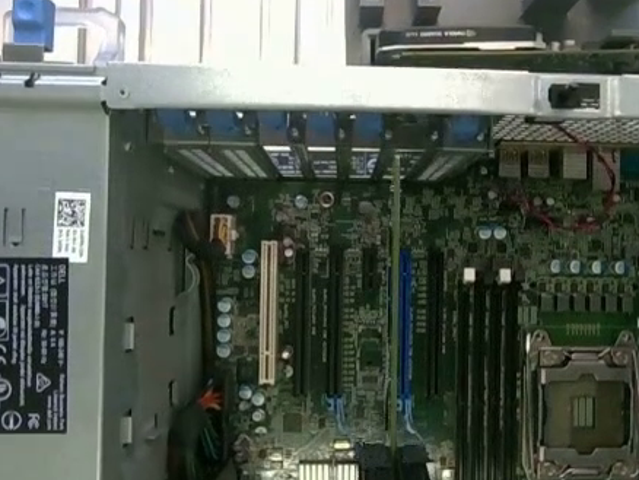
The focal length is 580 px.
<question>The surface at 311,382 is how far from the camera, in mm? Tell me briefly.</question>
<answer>Approximately 356 mm.</answer>
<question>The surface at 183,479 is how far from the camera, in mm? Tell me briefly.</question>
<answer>Approximately 288 mm.</answer>
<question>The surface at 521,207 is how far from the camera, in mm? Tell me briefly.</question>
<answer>Approximately 355 mm.</answer>
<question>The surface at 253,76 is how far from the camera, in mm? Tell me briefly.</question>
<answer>Approximately 212 mm.</answer>
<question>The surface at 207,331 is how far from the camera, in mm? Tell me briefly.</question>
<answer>Approximately 355 mm.</answer>
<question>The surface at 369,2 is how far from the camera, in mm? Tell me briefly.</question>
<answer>Approximately 355 mm.</answer>
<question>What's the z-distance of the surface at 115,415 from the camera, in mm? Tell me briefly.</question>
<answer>Maybe 229 mm.</answer>
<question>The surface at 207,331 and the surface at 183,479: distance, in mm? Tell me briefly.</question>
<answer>Straight line: 92 mm.</answer>
